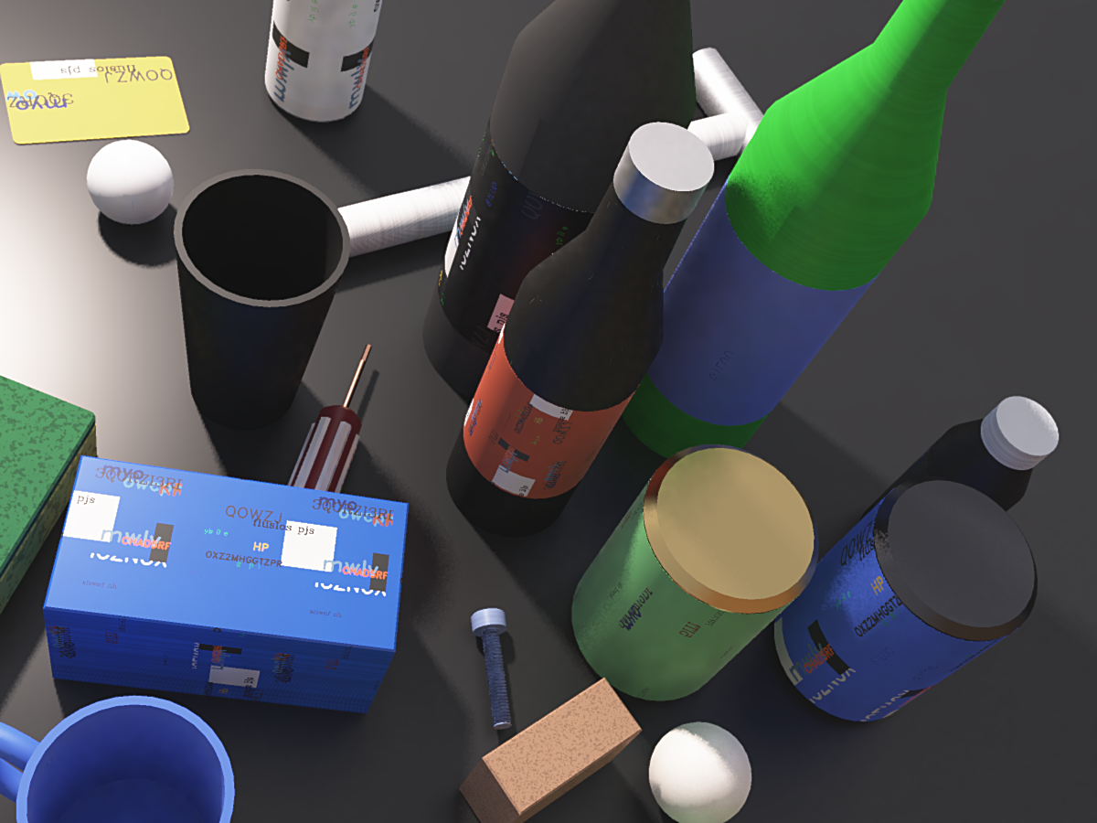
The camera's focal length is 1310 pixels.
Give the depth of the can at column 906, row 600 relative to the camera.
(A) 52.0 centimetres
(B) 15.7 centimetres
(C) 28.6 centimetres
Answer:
A
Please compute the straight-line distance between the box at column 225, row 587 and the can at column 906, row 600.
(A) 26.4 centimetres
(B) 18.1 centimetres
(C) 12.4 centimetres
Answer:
A
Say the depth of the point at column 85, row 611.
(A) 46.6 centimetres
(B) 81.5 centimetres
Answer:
A
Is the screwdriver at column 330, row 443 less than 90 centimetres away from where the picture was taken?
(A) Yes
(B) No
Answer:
A
